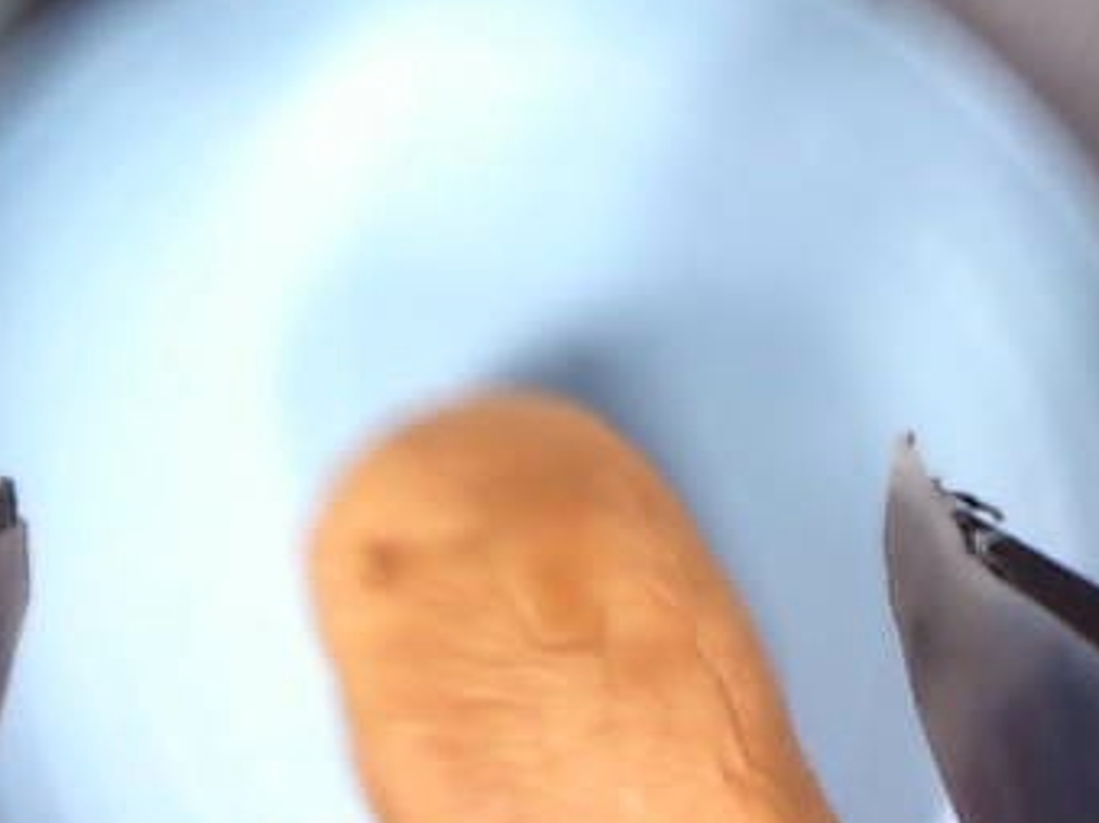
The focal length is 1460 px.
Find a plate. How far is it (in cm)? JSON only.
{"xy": [419, 131], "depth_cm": 22.8}
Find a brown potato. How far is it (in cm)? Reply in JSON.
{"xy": [572, 727], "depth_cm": 16.4}
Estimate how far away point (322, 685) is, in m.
0.223
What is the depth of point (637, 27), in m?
0.219
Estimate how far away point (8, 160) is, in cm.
22.3
